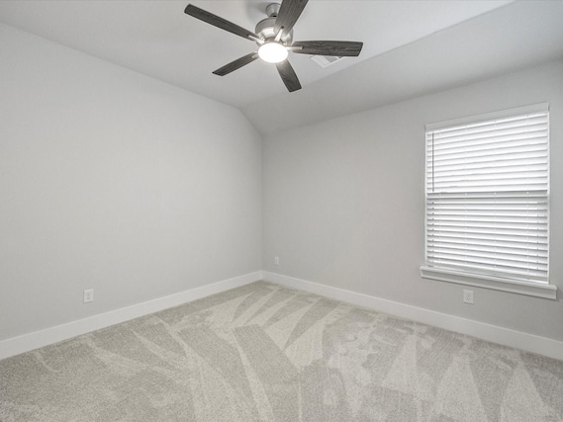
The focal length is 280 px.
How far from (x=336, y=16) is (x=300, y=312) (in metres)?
2.82

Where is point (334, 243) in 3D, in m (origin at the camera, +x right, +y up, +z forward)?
(0.69, -0.43, 3.72)

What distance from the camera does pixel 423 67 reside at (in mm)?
2660

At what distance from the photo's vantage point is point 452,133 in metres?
2.85

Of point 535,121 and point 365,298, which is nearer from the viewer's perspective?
point 535,121

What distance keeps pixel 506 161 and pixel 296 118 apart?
7.72ft

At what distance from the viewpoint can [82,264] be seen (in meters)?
2.57

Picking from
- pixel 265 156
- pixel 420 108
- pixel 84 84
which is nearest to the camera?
pixel 84 84

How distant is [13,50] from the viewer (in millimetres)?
2168

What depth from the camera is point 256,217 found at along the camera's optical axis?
4.45 meters

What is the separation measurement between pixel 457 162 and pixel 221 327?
2844mm

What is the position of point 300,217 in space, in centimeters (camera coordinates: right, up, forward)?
(26, -10, 407)

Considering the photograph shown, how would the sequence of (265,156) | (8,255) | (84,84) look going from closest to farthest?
(8,255), (84,84), (265,156)

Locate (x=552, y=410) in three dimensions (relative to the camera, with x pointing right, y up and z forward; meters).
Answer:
(1.62, -1.20, 1.76)

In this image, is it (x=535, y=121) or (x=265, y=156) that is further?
(x=265, y=156)

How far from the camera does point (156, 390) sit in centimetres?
181

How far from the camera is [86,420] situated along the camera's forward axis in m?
1.54

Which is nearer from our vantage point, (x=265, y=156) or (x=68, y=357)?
(x=68, y=357)

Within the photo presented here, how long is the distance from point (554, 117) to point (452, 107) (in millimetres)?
748

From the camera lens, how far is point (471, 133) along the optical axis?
108 inches

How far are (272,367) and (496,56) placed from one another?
3082 mm

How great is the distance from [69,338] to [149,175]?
1.73 m

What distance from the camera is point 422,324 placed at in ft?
9.63
